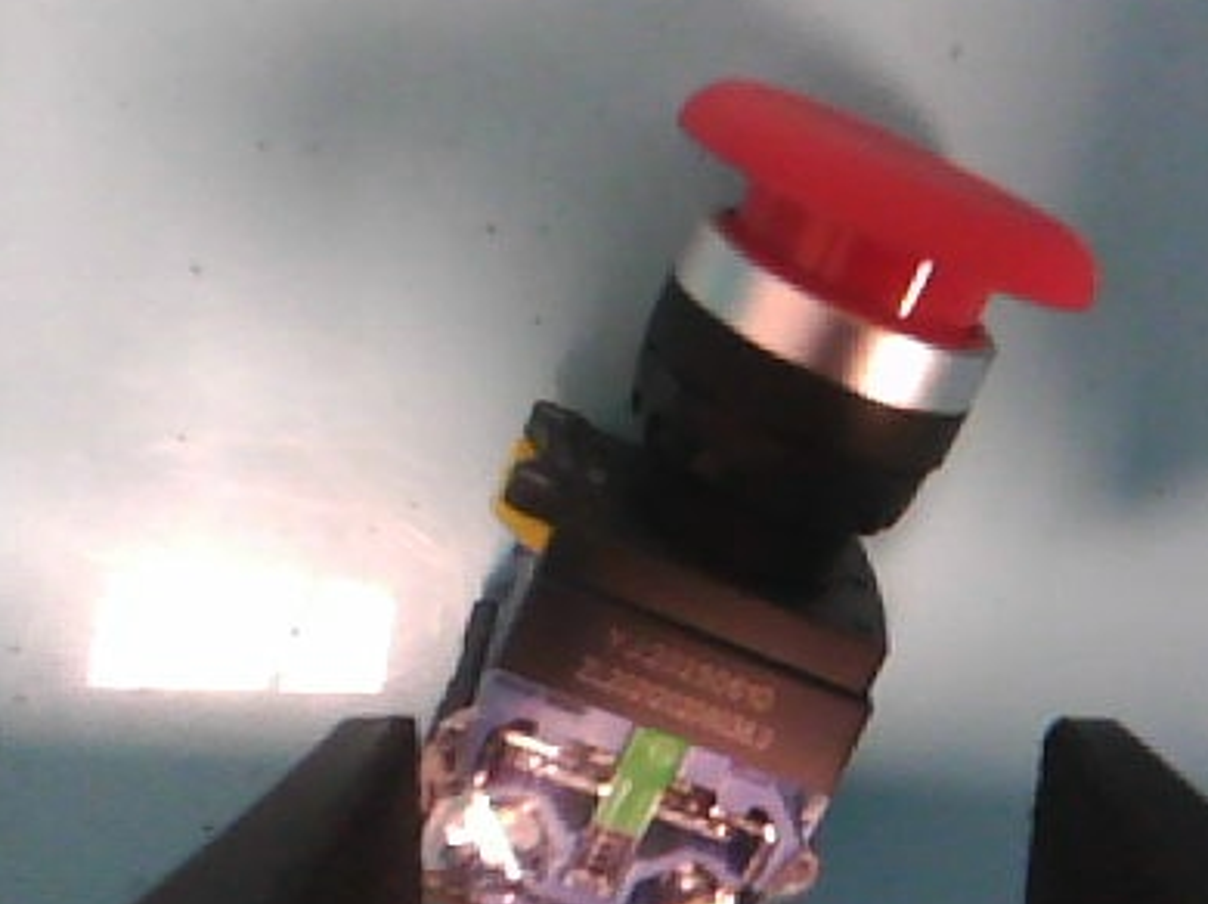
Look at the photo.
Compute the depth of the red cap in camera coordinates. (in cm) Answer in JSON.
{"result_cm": 12.5}
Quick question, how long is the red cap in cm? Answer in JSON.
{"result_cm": 3.1}
